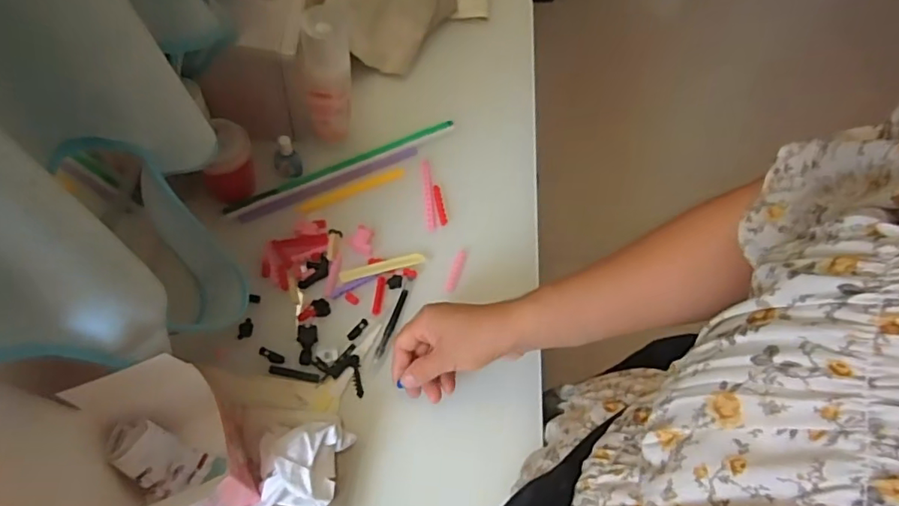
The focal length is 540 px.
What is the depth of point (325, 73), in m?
0.536
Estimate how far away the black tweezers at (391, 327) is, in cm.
53.8
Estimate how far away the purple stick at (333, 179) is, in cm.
60.1
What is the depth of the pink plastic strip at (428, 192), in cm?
59.9
